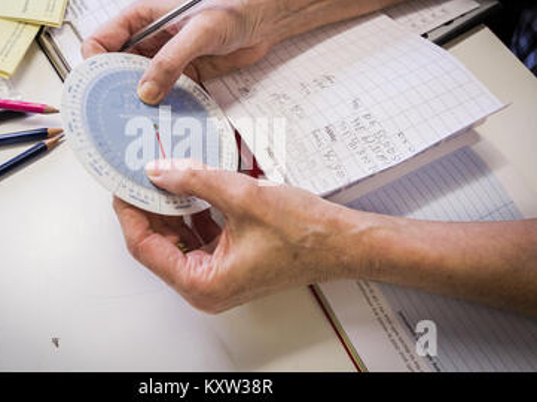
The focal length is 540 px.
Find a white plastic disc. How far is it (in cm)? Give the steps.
Location: (142, 130)
Edge pixels: (64, 90), (234, 170)
Apparent span = √((234 − 64)² + (170 − 90)²) = 188 px
Real span ≈ 11.9 cm
Distance = focal length × real span ÷ apparent span = 540 × 11.9 ÷ 188 = 34.2 cm
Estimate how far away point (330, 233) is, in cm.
32.2
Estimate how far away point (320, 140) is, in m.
0.358
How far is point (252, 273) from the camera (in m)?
0.315
